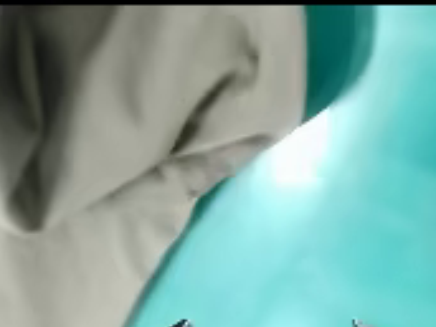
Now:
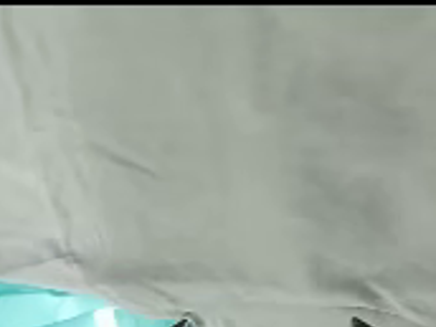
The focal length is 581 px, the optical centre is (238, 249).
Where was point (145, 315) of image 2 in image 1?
out of view
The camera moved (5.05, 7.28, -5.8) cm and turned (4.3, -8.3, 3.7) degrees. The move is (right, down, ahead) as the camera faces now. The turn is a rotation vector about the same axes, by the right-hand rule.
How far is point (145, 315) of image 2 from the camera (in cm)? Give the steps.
In image 1: out of view, so can't triangulate
Estimated depth ~ 39.9 cm
